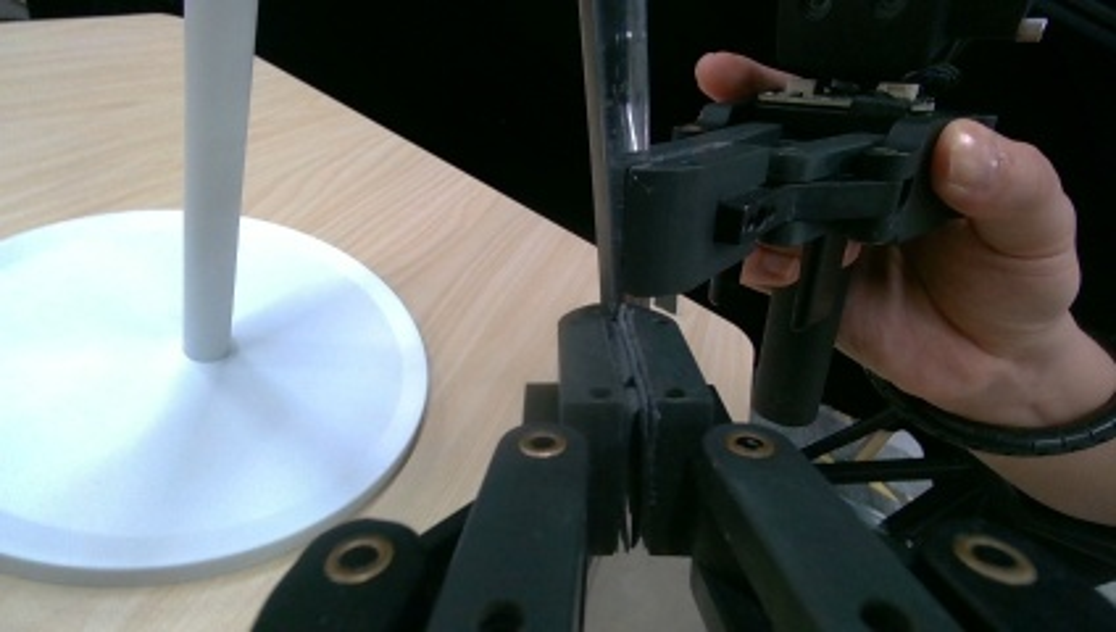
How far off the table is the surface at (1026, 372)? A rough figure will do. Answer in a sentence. Its height is 0.17 m.
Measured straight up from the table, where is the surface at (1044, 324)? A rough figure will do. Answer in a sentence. It's 0.19 m up.
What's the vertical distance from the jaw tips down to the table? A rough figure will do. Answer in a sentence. The drop is 0.17 m.
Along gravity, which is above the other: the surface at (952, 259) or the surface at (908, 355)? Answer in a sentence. It's the surface at (952, 259).
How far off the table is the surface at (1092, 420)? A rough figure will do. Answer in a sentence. Its height is 0.16 m.
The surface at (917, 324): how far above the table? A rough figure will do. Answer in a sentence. Its height is 0.17 m.
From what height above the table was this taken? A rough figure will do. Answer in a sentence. The camera is at 0.24 m.
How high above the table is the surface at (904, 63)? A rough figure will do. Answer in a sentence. It's 0.23 m up.
